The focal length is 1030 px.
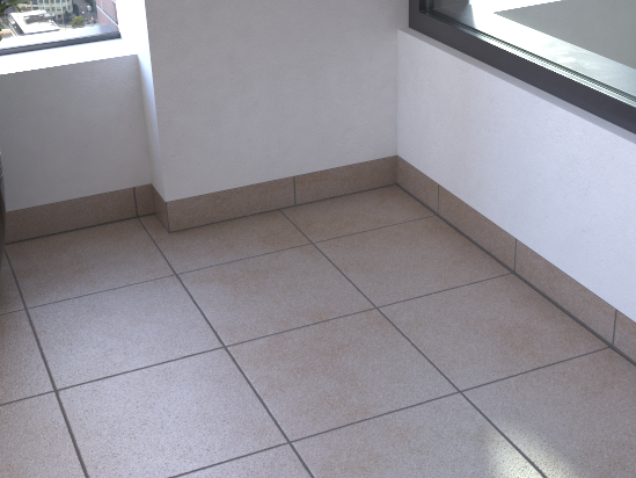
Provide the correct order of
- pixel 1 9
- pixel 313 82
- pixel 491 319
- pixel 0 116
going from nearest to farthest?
pixel 1 9 < pixel 491 319 < pixel 0 116 < pixel 313 82

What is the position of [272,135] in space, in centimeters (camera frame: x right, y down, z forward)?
(-13, -30, 299)

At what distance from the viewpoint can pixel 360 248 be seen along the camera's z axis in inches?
112

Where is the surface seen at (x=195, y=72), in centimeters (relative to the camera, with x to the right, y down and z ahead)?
(-34, -46, 282)

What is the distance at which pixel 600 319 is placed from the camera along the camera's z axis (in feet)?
7.87

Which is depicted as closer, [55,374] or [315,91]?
[55,374]

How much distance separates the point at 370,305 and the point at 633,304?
640mm

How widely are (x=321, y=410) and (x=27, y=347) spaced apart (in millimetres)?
756

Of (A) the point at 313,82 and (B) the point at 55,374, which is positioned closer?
(B) the point at 55,374

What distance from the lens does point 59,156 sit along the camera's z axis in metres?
2.91

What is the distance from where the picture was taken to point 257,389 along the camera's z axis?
7.45ft

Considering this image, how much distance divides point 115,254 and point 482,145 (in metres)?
1.06

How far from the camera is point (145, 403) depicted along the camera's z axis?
2238mm

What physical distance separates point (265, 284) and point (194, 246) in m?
0.32

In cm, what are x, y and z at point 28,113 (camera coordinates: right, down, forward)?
(-80, -35, 282)

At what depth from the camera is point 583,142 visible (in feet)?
7.59

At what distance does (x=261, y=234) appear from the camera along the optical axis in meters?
2.96

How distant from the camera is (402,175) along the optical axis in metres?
3.20

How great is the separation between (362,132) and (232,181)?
16.9 inches

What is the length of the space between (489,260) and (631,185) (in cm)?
64

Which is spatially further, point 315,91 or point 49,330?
point 315,91

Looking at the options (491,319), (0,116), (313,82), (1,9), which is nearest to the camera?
(1,9)

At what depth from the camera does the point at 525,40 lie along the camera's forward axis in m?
2.54
